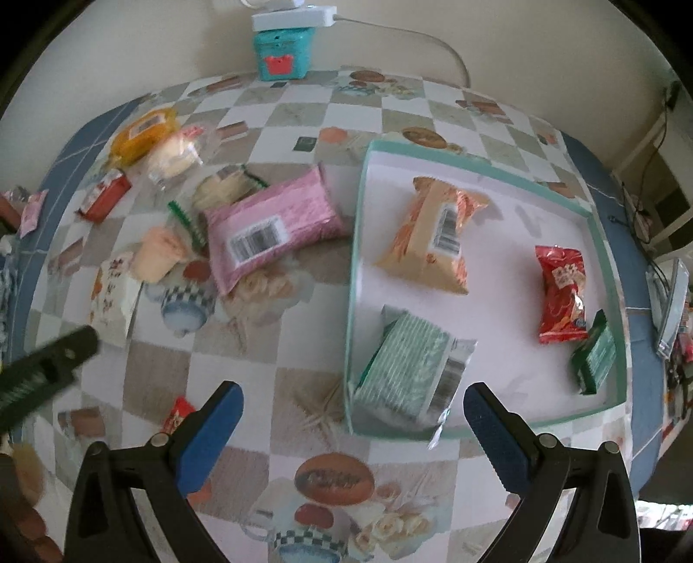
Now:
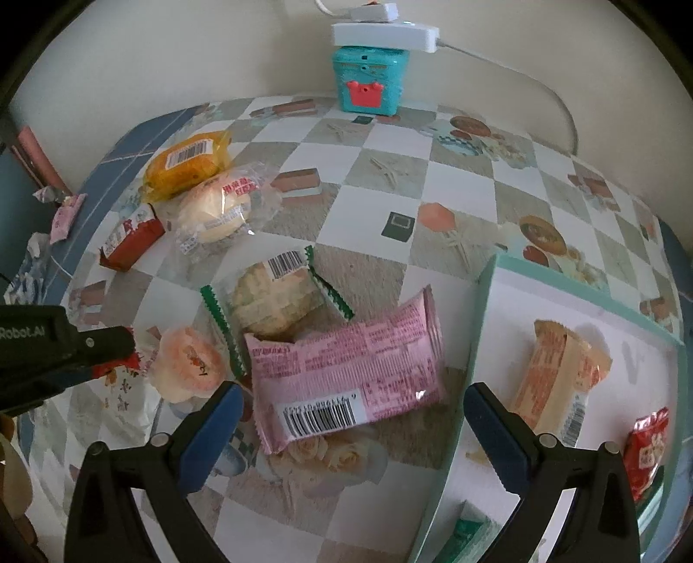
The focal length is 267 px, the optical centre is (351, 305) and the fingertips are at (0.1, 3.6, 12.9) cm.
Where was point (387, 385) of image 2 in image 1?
[297, 210]
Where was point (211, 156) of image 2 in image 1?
[164, 124]
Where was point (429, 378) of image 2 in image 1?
[326, 206]
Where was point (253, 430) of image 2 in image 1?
[211, 282]
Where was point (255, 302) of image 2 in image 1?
[208, 196]
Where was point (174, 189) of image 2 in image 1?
[135, 155]
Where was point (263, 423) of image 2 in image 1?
[218, 266]
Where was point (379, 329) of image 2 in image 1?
[288, 181]
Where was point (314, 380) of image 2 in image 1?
[249, 214]
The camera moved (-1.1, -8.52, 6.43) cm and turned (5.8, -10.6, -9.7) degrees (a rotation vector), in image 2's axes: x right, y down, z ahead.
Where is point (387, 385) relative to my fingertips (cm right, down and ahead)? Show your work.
In image 1: (297, 210)
Lens distortion: too large to triangulate
Depth by eye ≈ 11.6 cm
Right of the camera ≈ 1.7 cm
Down from the camera ≈ 3.7 cm
From the fingertips = (right, down, depth) - fingertips = (1.7, 3.7, 11.6) - (0.1, 3.6, 12.9) = (1.6, 0.1, -1.3) cm
Would closing now pinch that exact spot? yes
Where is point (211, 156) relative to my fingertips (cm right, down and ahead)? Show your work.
In image 1: (164, 124)
Lens distortion: too large to triangulate
Depth by eye ≈ 20.1 cm
Right of the camera ≈ -13.4 cm
Down from the camera ≈ -14.3 cm
From the fingertips = (right, down, depth) - fingertips = (-13.4, -14.3, 20.1) - (0.1, 3.6, 12.9) = (-13.5, -17.9, 7.2) cm
Would closing now pinch that exact spot? no
